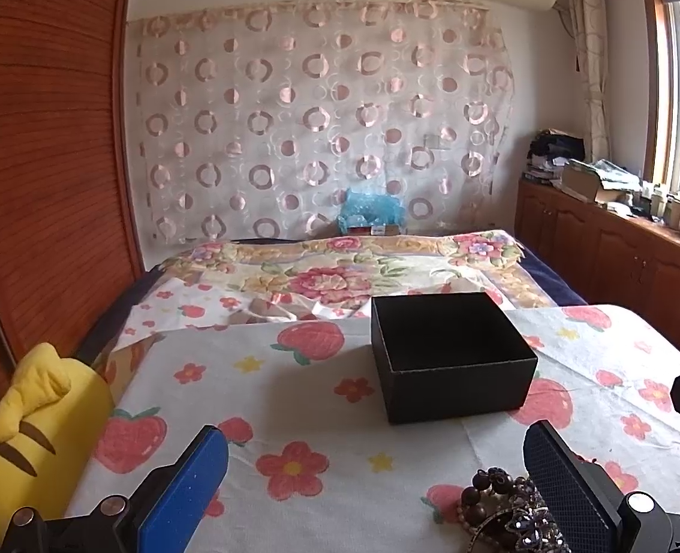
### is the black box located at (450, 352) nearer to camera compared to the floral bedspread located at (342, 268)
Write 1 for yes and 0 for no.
1

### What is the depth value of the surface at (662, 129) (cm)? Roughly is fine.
130cm.

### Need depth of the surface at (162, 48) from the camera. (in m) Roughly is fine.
1.71m.

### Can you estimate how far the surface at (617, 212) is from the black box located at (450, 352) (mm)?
1573mm.

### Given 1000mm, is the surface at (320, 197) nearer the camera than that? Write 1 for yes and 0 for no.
0

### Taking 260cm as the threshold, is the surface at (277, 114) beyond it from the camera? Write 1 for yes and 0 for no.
0

